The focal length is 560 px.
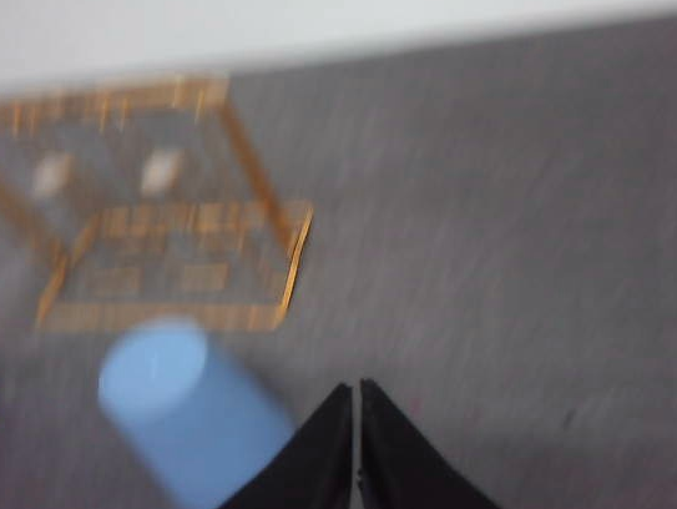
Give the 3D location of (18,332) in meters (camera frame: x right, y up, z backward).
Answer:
(-0.277, -0.068, -0.497)

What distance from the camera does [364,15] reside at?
2.320 ft

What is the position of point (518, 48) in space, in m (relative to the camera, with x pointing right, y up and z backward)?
(0.211, 0.242, -0.664)

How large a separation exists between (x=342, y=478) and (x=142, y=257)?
1.556 feet

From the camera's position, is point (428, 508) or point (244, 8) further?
point (244, 8)

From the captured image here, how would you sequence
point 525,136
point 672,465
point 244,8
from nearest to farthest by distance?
point 672,465, point 525,136, point 244,8

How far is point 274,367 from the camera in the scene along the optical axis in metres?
0.409

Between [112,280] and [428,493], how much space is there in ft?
1.612

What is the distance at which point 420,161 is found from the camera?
1.786 feet

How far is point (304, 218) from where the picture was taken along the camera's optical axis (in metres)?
0.521

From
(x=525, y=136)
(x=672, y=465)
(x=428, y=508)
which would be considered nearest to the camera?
(x=428, y=508)

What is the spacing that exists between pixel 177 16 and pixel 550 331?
63.7 centimetres

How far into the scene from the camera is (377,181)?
0.537 metres

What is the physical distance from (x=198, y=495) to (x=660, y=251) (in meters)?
0.352

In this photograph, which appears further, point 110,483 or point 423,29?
point 423,29

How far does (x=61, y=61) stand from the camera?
84.6 cm

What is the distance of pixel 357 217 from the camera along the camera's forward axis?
506 mm

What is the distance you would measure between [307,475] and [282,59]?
0.749 metres

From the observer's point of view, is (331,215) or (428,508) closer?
(428,508)

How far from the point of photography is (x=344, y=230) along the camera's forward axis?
498mm

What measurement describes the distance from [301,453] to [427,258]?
0.370 meters

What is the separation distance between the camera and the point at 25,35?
32.44 inches

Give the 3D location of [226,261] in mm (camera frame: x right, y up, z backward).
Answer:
(-99, -6, -503)
